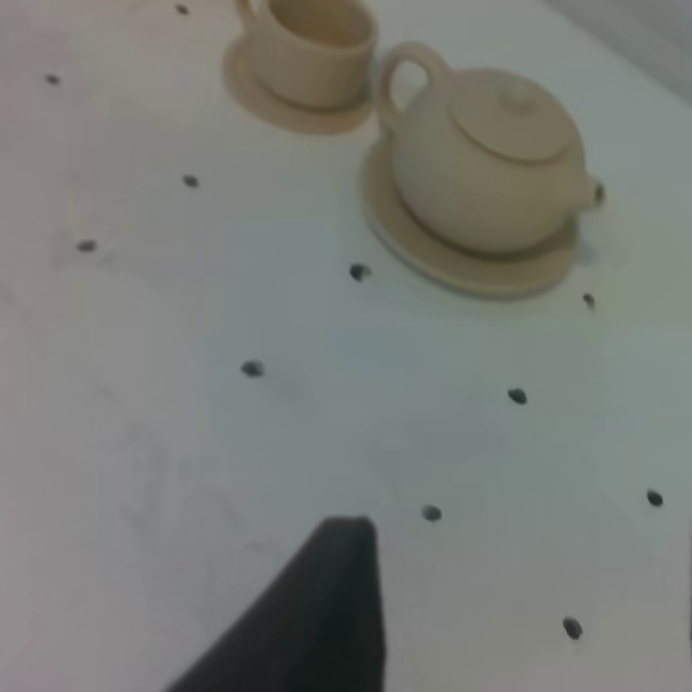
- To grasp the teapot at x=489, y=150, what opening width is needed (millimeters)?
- 79mm
